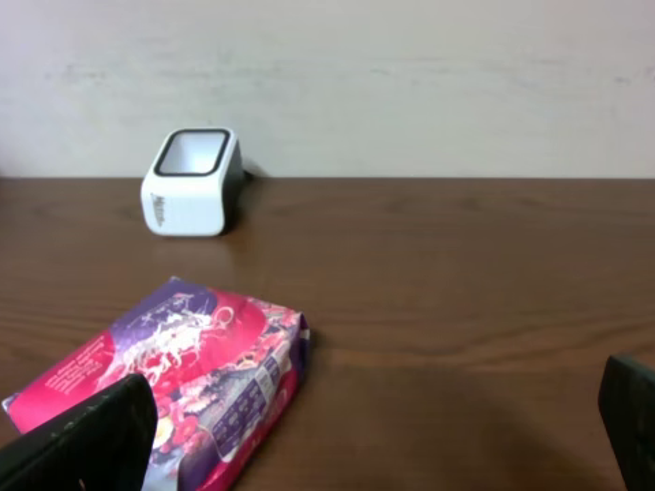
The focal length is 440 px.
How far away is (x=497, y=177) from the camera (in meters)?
0.57

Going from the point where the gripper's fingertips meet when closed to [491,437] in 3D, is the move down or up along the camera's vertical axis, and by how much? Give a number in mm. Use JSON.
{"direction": "down", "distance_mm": 83}

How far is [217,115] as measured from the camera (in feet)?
1.90

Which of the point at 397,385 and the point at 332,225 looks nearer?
the point at 397,385

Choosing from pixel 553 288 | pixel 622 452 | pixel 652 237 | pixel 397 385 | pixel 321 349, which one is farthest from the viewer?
pixel 652 237

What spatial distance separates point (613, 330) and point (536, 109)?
0.980 ft

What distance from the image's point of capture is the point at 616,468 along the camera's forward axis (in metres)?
0.24

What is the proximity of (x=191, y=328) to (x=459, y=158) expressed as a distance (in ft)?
1.36

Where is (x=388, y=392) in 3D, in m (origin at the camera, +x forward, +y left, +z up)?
(0.299, -0.042, -0.100)

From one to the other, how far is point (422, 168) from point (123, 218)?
373mm

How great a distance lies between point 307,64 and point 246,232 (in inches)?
8.39

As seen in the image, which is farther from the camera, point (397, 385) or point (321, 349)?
point (321, 349)

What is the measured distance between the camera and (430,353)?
0.33 meters

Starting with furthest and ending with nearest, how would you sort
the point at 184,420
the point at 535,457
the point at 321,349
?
the point at 321,349 > the point at 535,457 > the point at 184,420

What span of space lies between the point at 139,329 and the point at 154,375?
0.144ft

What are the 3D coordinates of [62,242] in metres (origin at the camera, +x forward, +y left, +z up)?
(0.507, 0.288, 0.004)

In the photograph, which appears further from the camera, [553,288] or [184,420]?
[553,288]

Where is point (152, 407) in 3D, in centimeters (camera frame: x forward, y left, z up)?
(10.0, 3.8, -3.5)

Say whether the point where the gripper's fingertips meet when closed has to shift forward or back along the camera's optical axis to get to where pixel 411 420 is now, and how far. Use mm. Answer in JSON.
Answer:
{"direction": "forward", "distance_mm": 183}

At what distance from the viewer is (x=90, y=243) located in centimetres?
50.0

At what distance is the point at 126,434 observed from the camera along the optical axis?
0.09 meters

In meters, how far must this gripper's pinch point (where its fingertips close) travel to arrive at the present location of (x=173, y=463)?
0.16

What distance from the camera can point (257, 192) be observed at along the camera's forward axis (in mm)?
587

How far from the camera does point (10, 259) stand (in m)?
0.48

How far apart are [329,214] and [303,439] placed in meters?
0.29

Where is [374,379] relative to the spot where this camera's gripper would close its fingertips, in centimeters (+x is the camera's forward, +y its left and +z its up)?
(21.4, -2.5, -6.0)

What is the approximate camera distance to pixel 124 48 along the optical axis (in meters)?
0.55
